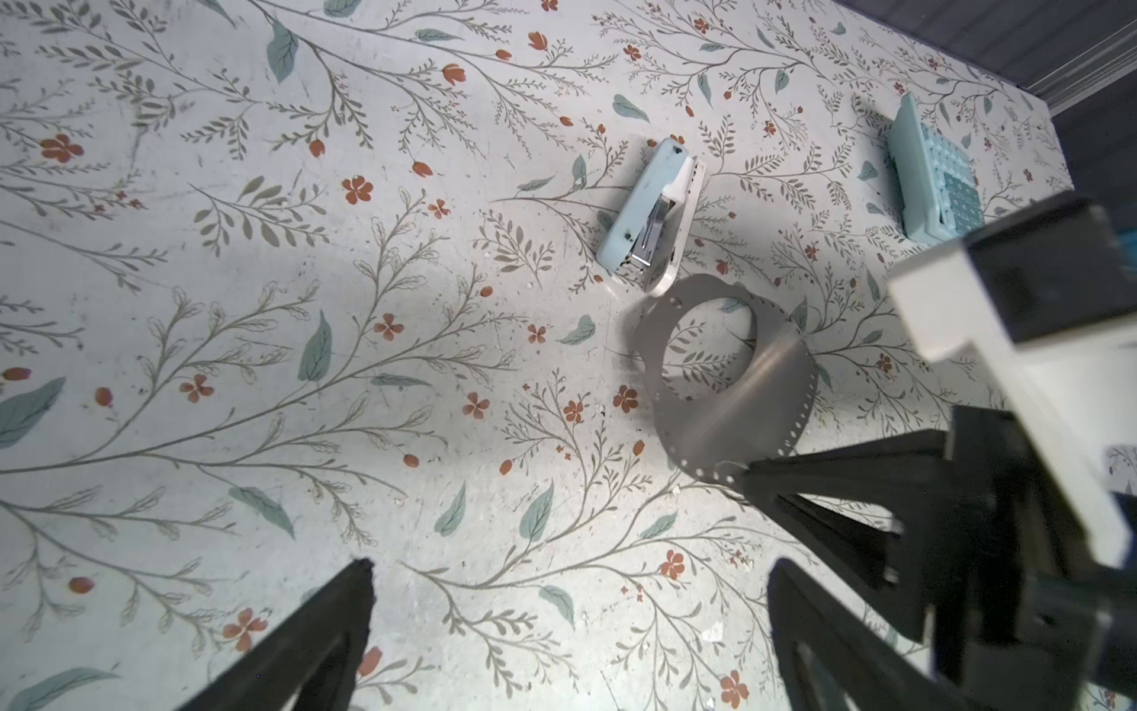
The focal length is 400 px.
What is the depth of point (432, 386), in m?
0.221
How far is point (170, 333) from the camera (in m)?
0.189
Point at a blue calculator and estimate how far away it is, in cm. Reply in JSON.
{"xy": [937, 205], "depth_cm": 33.8}
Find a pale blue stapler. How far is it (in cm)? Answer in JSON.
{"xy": [645, 240], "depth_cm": 25.6}
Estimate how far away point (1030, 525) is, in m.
0.120
